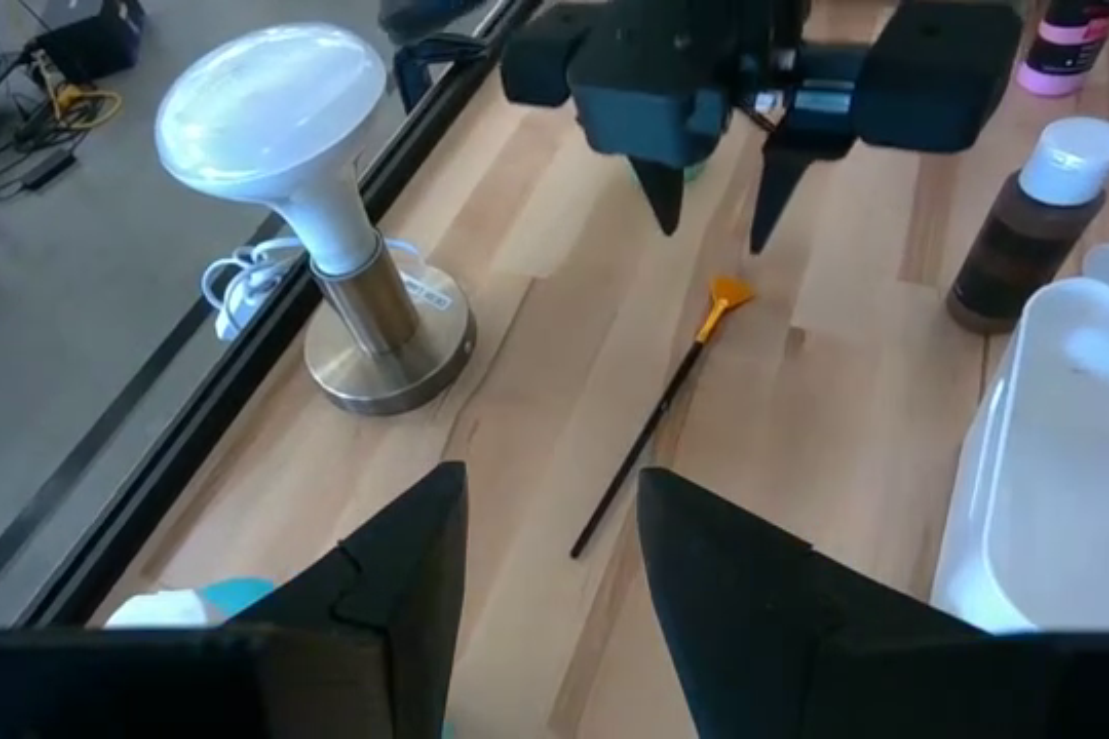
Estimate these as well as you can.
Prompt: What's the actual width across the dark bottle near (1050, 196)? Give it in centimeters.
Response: 3.4

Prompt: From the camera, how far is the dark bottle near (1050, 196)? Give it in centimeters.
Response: 25.6

